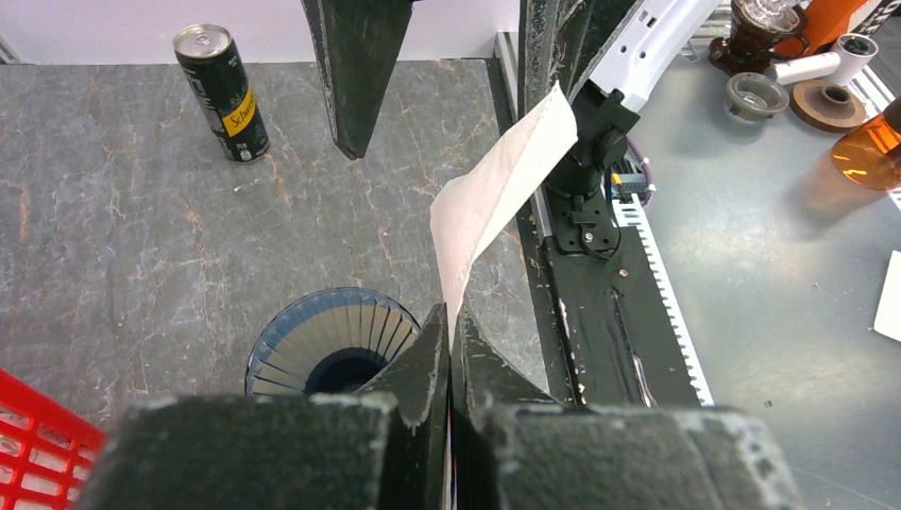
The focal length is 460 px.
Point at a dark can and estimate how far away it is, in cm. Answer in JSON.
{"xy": [207, 55], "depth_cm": 43.3}
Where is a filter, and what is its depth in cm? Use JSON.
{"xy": [336, 337], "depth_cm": 28.7}
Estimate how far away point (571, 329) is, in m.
0.469
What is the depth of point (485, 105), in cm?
63.6
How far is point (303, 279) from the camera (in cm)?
48.1
